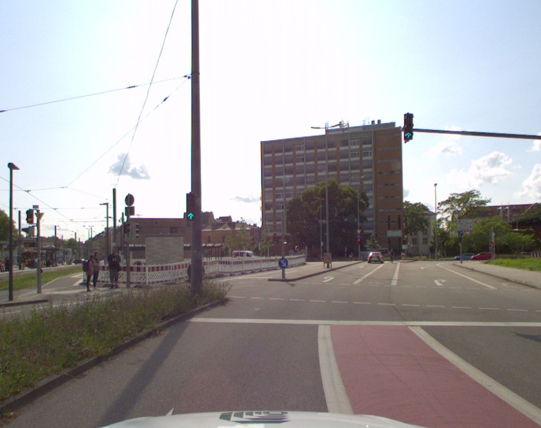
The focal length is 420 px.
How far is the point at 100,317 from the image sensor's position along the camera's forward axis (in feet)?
23.3

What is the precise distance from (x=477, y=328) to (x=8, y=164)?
1466 centimetres

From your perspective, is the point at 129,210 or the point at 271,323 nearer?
the point at 271,323

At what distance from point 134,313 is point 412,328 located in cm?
554

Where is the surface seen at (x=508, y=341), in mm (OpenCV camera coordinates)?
(4095, 2190, 7308)

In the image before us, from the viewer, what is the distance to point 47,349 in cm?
556

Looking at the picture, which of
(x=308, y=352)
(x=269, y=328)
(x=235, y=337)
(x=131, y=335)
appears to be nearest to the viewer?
(x=308, y=352)

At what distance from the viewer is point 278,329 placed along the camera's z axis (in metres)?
8.20

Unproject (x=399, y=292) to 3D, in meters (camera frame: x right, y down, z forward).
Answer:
(4.88, 2.99, 16.15)

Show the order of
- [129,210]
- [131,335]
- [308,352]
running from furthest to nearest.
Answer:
[129,210] > [131,335] > [308,352]

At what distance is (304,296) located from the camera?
47.4 ft

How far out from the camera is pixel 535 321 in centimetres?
953

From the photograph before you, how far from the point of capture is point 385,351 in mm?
6432

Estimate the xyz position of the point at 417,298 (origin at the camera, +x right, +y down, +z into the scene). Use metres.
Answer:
(4.93, 2.83, 14.26)

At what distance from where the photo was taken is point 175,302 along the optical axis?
9364mm

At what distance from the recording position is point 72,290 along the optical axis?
58.5ft

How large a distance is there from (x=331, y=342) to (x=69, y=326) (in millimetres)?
4270

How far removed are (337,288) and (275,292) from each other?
3.35 meters

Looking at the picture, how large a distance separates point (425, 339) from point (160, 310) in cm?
527

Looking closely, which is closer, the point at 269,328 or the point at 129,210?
the point at 269,328

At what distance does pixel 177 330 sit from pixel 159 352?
1.68 meters

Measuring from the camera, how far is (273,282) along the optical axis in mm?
20848
